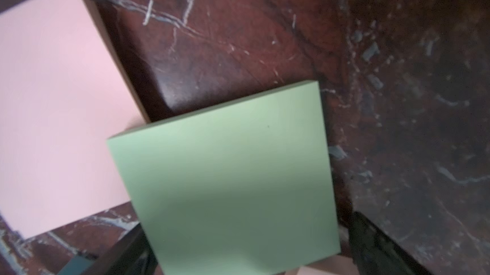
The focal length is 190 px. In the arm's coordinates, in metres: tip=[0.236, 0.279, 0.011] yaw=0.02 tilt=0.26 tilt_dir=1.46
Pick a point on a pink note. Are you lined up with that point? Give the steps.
Pink note: at (60, 101)
Spot straight below the gripper: (255, 221)
Error right in the picture ≈ -0.075 m
Error up in the picture ≈ 0.058 m
Picture right, in the arm's axes = (cos(yaw), sin(yaw)) = (cos(0.02), sin(0.02)) = (1.000, 0.020)
Picture up, in the arm's axes = (-sin(yaw), cos(yaw)) = (-0.020, 1.000)
Move = error right × picture right + error up × picture up = -0.075 × (1.000, 0.020) + 0.058 × (-0.020, 1.000) = (-0.076, 0.057) m
Target = tip + move = (0.236, 0.279) + (-0.076, 0.057) = (0.160, 0.336) m
Length of the move = √((-0.076)² + 0.057²) = 0.095 m
Lined up (within 0.02 m)? 0.095 ≥ 0.02, so no
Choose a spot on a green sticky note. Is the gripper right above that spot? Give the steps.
Green sticky note: at (225, 170)
Spot straight below the gripper: (255, 221)
Error right in the picture ≈ -0.011 m
Error up in the picture ≈ 0.033 m
Picture right, in the arm's axes = (cos(yaw), sin(yaw)) = (cos(0.02), sin(0.02)) = (1.000, 0.020)
Picture up, in the arm's axes = (-sin(yaw), cos(yaw)) = (-0.020, 1.000)
Move = error right × picture right + error up × picture up = -0.011 × (1.000, 0.020) + 0.033 × (-0.020, 1.000) = (-0.012, 0.033) m
Target = tip + move = (0.236, 0.279) + (-0.012, 0.033) = (0.224, 0.312) m
Length of the move = √((-0.012)² + 0.033²) = 0.035 m
Lined up (within 0.02 m)? 0.035 ≥ 0.02, so no
